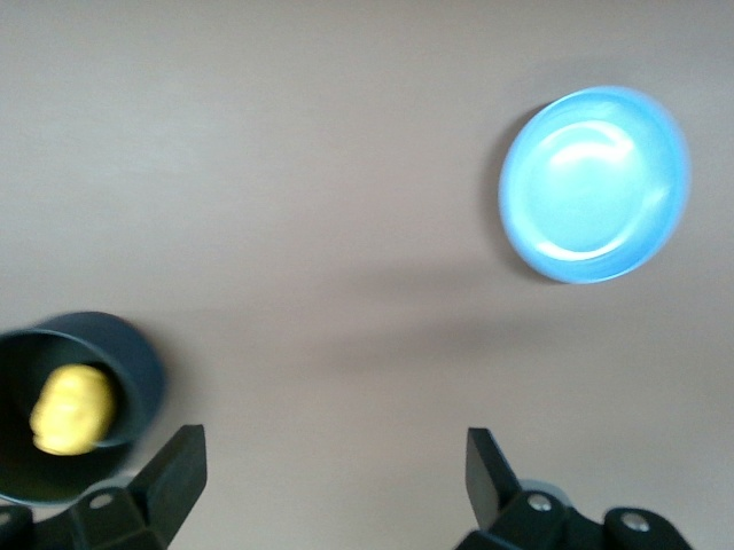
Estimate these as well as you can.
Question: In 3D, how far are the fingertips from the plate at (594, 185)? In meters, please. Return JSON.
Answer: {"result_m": 0.431}

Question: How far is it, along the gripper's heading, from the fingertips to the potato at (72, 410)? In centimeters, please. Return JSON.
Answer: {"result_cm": 23.5}

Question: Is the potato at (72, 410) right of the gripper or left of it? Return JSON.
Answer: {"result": "left"}

